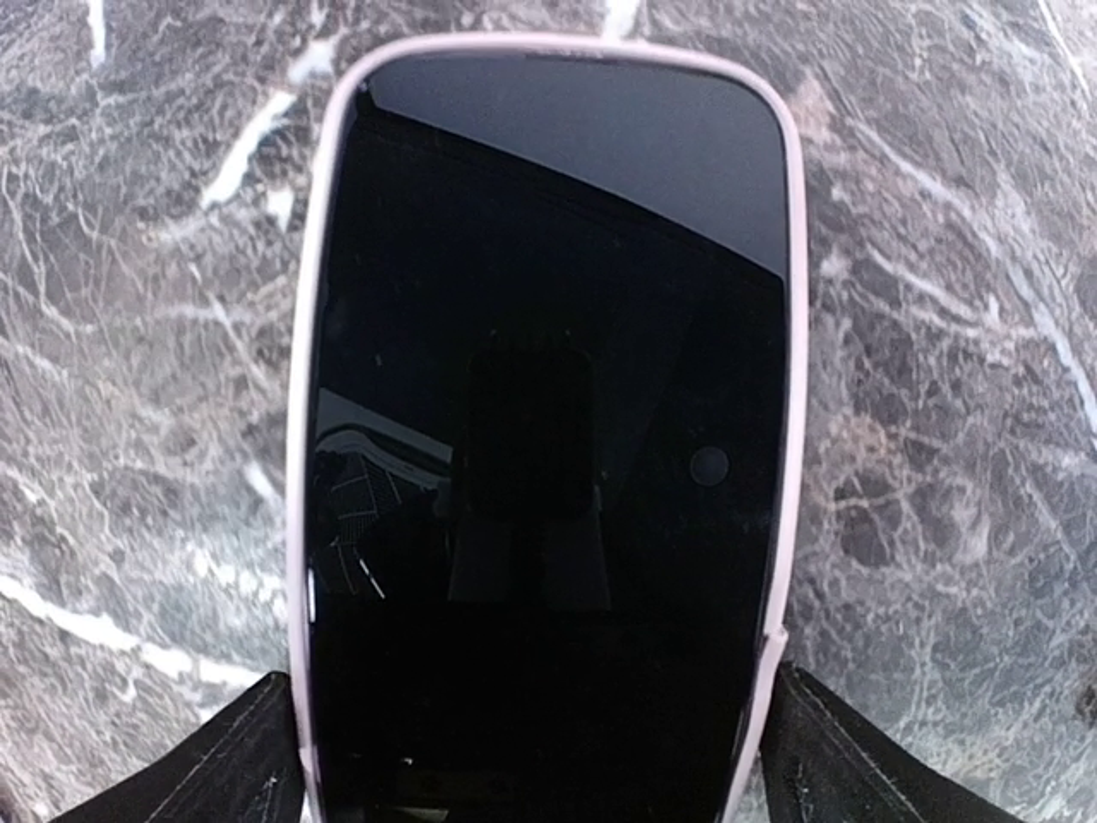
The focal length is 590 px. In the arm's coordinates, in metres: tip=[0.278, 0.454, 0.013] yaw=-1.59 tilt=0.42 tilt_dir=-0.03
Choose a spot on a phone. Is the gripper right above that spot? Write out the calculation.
Phone: at (551, 376)
Spot straight below the gripper: (534, 711)
Gap right in the image: about 0.003 m
Gap up in the image: about 0.058 m
Image right, in the arm's axes = (cos(yaw), sin(yaw)) = (cos(-1.59), sin(-1.59)) = (-0.019, -1.000)
Image up, in the arm's axes = (-sin(yaw), cos(yaw)) = (1.000, -0.019)
Move = gap right * image right + gap up * image up = 0.003 * (-0.019, -1.000) + 0.058 * (1.000, -0.019) = (0.058, -0.004) m
New position = tip + move = (0.278, 0.454) + (0.058, -0.004) = (0.336, 0.450) m
Length of the move = sqrt(0.058^2 + (-0.004)^2) = 0.058 m
Lined up (within 0.02 m)? 0.058 >= 0.02, so no
